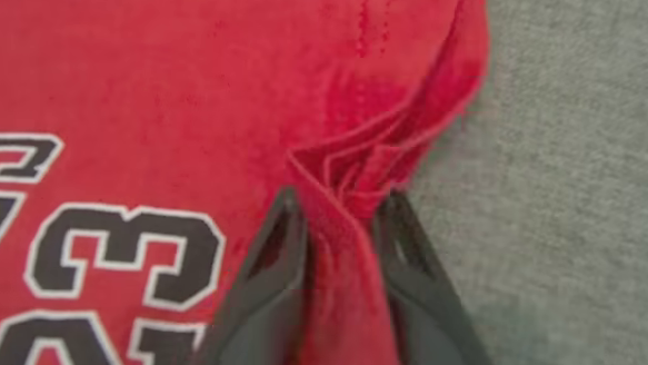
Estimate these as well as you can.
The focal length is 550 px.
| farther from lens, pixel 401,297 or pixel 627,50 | pixel 627,50 |
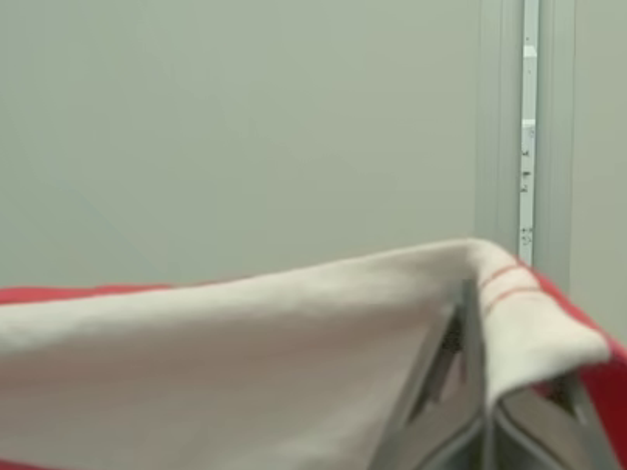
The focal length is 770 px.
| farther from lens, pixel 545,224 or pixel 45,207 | pixel 45,207 |
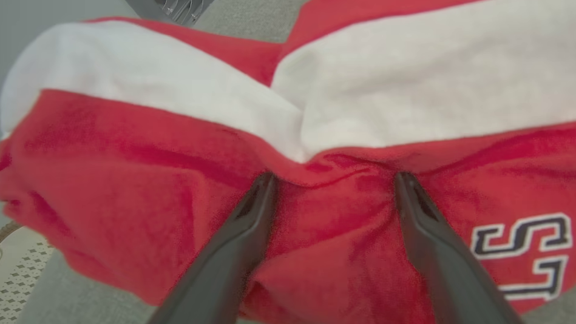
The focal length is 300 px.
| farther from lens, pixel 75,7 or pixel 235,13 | pixel 75,7 |
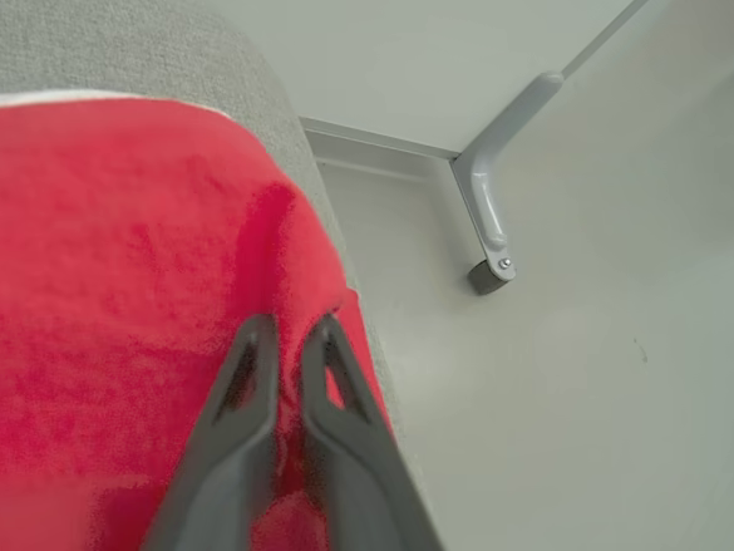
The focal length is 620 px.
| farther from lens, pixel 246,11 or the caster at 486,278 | the caster at 486,278 |
